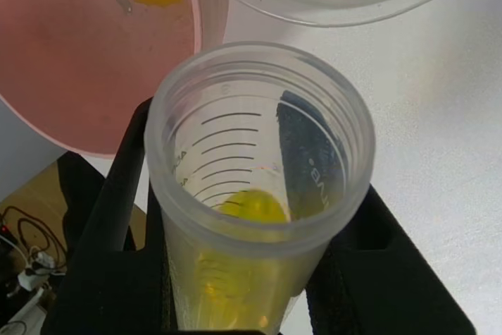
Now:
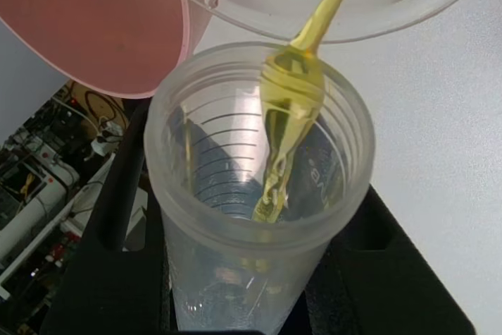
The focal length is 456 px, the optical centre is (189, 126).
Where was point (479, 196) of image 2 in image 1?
[451, 275]
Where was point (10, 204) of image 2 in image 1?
out of view
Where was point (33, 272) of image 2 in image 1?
out of view
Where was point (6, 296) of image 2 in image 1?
out of view
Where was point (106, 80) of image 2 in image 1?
[92, 142]
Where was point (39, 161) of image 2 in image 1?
out of view
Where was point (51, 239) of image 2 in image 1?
out of view
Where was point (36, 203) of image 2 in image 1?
out of view
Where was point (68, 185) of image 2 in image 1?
out of view
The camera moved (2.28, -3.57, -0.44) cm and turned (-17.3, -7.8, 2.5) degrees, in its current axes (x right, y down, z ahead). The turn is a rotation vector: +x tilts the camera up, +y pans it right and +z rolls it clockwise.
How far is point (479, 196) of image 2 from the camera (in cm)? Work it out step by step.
Match in image 1: (451, 275)
Lens distortion: small
With the camera's turn undone = (451, 275) rotated by (17.3, 7.8, -2.5) degrees = (529, 126)
Disparity in y = 126 - 196 = -70 px
Pixels from centre = 126 - 126 = 0 px
Depth = (focal length * move down - pixels from centre * move ahead) / disparity = (456 * (-3.57) - 0 * (-0.44)) / (-70) = (-1627.92 - 0) / (-70) = -1627.92 / (-70) = 23.3 cm
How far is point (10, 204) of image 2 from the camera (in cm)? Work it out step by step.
Match in image 1: out of view, so can't triangulate
Estimated depth ≈ 254.7 cm
